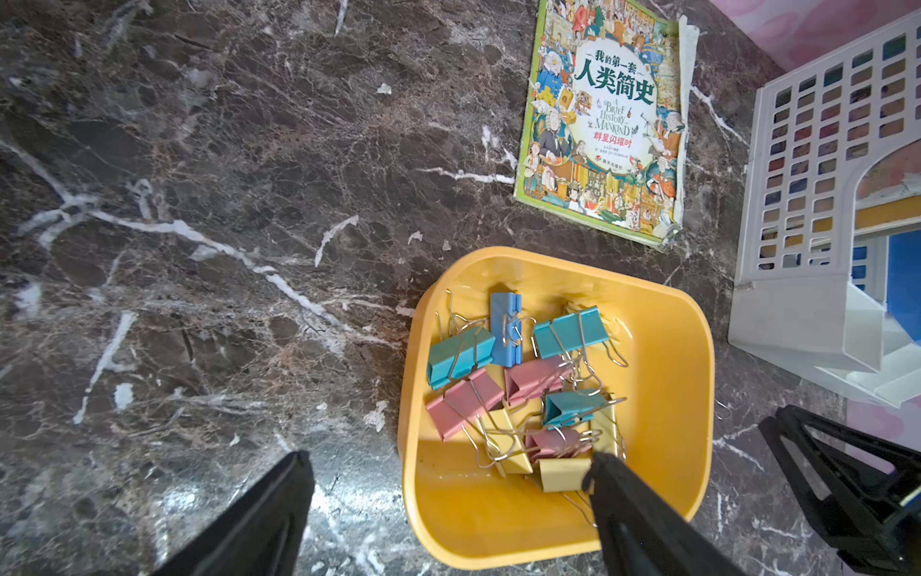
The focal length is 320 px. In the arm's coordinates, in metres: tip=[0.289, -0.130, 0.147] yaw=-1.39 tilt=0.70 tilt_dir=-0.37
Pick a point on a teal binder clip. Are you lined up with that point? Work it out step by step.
Teal binder clip: at (458, 354)
Going straight down, the gripper lands at: (369, 389)
Offset right in the picture ~ 0.055 m
Offset up in the picture ~ 0.022 m
Picture right, in the arm's axes = (cos(yaw), sin(yaw)) = (cos(-1.39), sin(-1.39)) = (0.180, -0.984)
Picture up, in the arm's axes = (-sin(yaw), cos(yaw)) = (0.984, 0.180)
Move = offset right * picture right + offset up * picture up = 0.055 * (0.180, -0.984) + 0.022 * (0.984, 0.180) = (0.032, -0.050) m
Target = tip + move = (0.289, -0.130) + (0.032, -0.050) = (0.321, -0.180) m
Length of the move = sqrt(0.032**2 + (-0.050)**2) = 0.059 m
Lined up (within 0.02 m)? 0.059 >= 0.02, so no
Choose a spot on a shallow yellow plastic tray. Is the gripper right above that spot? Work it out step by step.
Shallow yellow plastic tray: at (484, 521)
Going straight down, the gripper lands at: (369, 389)
Offset right in the picture ~ 0.062 m
Offset up in the picture ~ -0.070 m
Picture right, in the arm's axes = (cos(yaw), sin(yaw)) = (cos(-1.39), sin(-1.39)) = (0.180, -0.984)
Picture up, in the arm's axes = (-sin(yaw), cos(yaw)) = (0.984, 0.180)
Move = offset right * picture right + offset up * picture up = 0.062 * (0.180, -0.984) + (-0.070) * (0.984, 0.180) = (-0.058, -0.074) m
Target = tip + move = (0.289, -0.130) + (-0.058, -0.074) = (0.231, -0.204) m
Length of the move = sqrt((-0.058)**2 + (-0.074)**2) = 0.094 m
Lined up (within 0.02 m)? 0.094 >= 0.02, so no
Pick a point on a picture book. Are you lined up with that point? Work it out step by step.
Picture book: at (612, 65)
Going straight down, the gripper lands at: (369, 389)
Offset right in the picture ~ 0.220 m
Offset up in the picture ~ 0.275 m
Picture right, in the arm's axes = (cos(yaw), sin(yaw)) = (cos(-1.39), sin(-1.39)) = (0.180, -0.984)
Picture up, in the arm's axes = (-sin(yaw), cos(yaw)) = (0.984, 0.180)
Move = offset right * picture right + offset up * picture up = 0.220 * (0.180, -0.984) + 0.275 * (0.984, 0.180) = (0.310, -0.167) m
Target = tip + move = (0.289, -0.130) + (0.310, -0.167) = (0.599, -0.297) m
Length of the move = sqrt(0.310**2 + (-0.167)**2) = 0.352 m
Lined up (within 0.02 m)? 0.352 >= 0.02, so no
